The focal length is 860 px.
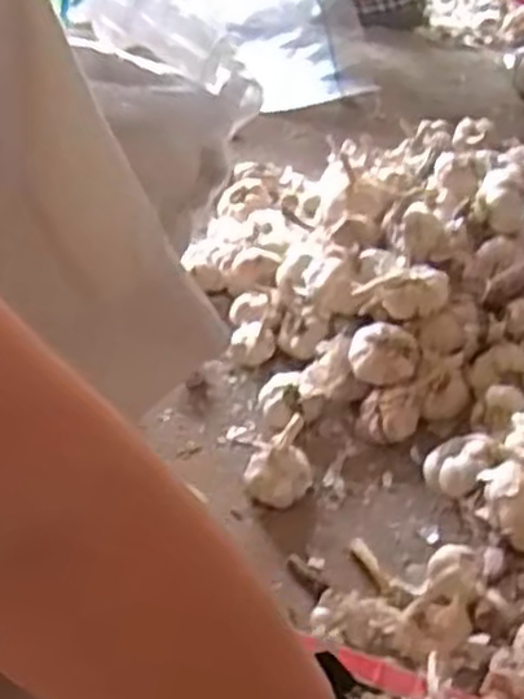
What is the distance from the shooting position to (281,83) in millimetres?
1373

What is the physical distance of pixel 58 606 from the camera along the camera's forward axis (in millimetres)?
270

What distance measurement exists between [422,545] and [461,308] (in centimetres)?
21.9

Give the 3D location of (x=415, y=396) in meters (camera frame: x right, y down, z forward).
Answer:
(0.131, 0.040, 0.715)

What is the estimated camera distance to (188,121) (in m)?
0.576

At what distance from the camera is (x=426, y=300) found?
0.731 meters

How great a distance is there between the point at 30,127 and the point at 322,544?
0.406 metres

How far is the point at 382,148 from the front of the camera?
42.25 inches

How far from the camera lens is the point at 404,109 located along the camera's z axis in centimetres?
120.9

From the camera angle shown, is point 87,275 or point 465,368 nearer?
point 87,275

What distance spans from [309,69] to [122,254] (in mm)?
997

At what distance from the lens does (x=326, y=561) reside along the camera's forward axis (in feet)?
2.141

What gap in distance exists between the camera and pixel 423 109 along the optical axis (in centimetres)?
119.7

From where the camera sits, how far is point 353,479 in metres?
0.715

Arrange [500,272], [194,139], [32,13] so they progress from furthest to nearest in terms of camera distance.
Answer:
[500,272] → [194,139] → [32,13]

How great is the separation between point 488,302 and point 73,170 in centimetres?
46.0

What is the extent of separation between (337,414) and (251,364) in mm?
103

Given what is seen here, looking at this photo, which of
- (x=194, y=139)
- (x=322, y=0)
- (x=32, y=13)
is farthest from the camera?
(x=322, y=0)

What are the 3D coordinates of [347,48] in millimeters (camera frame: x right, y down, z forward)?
(137, -481, 1350)

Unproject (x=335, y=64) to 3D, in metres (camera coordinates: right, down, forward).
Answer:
(0.118, -0.454, 1.349)

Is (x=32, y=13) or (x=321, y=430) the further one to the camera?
(x=321, y=430)

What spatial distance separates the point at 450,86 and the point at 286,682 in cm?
118.0

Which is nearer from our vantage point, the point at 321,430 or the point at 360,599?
the point at 360,599
